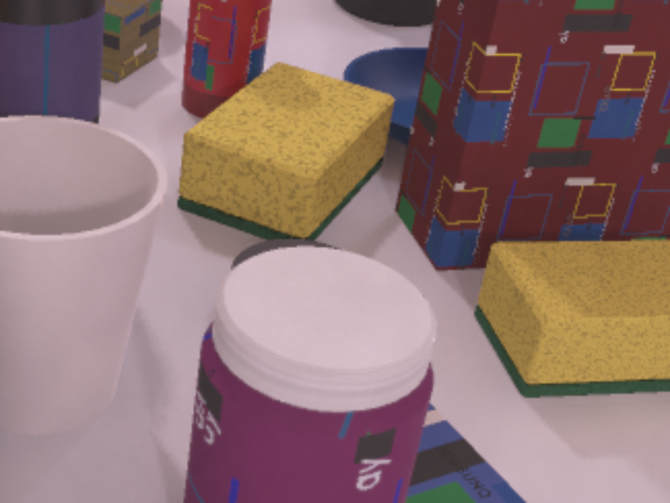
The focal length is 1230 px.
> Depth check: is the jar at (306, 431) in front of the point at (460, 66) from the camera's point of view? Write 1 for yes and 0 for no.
1
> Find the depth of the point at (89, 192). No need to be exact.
447 mm
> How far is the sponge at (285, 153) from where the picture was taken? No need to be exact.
547 mm
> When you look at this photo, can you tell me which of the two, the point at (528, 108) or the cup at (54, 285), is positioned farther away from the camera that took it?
The point at (528, 108)
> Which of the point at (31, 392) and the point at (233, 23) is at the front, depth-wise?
The point at (31, 392)
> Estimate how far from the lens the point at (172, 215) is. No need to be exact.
566 mm
